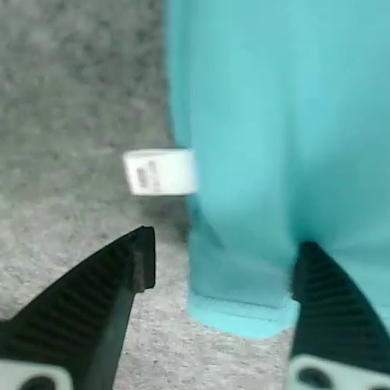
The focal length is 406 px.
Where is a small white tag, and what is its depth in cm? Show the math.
Position in the image: (160, 172)
Opposite edges: (125, 172), (194, 172)
Apparent size = 194 - 125 = 69 px
Real size: about 1.7 cm
Distance = focal length * real size / apparent size = 406 * 1.7 / 69 = 10.0 cm
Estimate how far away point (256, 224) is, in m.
0.105
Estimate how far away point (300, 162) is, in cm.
8.9
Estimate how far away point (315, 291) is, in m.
0.097
